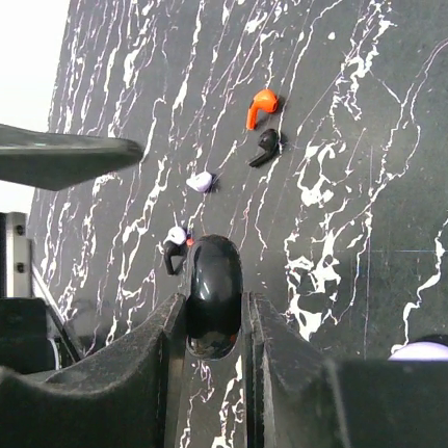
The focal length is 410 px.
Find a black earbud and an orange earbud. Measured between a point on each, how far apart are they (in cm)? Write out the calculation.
Black earbud: at (268, 142), depth: about 28.9 cm
Orange earbud: at (265, 101), depth: about 28.8 cm
Offset in the image plane: about 3.0 cm
Depth offset = 28.9 - 28.8 = 0.1 cm
Total distance = sqrt(offset in the image plane^2 + depth offset^2) = sqrt(3.0^2 + 0.1^2) = 3.0 cm
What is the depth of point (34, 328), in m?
0.196
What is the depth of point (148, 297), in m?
0.417
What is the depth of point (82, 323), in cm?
53.9
